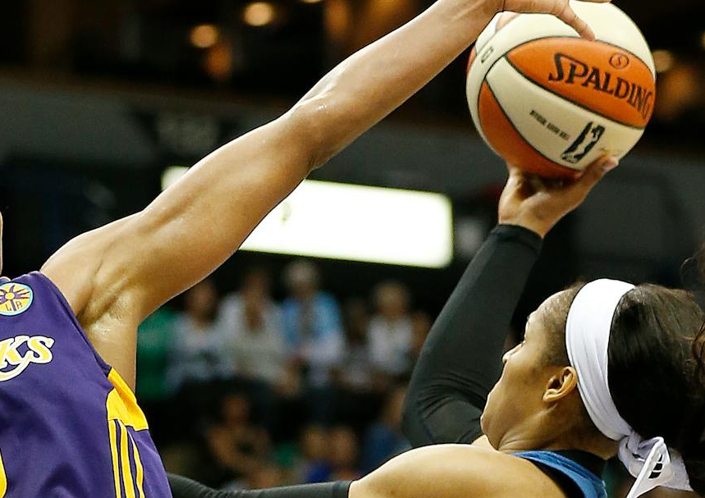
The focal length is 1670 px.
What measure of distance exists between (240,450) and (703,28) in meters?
7.64

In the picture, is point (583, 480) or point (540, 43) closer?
point (583, 480)

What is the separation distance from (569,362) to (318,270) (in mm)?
9519

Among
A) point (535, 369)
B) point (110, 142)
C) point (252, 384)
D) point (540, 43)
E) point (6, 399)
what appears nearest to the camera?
point (6, 399)

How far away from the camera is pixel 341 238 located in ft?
40.0

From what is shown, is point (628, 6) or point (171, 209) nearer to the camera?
point (171, 209)

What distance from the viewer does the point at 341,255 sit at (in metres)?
12.2

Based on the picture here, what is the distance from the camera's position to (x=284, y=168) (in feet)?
8.69

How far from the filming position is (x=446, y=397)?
3102 mm

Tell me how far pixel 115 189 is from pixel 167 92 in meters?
1.15

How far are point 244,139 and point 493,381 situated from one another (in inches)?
31.2

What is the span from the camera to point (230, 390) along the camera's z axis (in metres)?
10.2

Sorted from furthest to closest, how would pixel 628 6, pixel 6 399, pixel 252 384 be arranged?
pixel 628 6 → pixel 252 384 → pixel 6 399

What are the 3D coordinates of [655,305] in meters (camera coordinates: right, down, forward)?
(0.47, 0.09, 2.61)

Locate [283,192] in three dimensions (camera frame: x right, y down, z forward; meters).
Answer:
(-0.11, -0.09, 2.66)

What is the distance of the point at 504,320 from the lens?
314 cm

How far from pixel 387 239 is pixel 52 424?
10.2m

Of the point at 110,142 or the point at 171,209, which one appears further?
the point at 110,142

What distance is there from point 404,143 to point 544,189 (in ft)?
32.8

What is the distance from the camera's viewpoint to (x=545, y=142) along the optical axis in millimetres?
3291

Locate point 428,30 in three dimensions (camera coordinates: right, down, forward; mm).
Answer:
(124, -354, 2723)

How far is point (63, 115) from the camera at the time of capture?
12.3 meters

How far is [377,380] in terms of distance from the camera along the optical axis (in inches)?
438
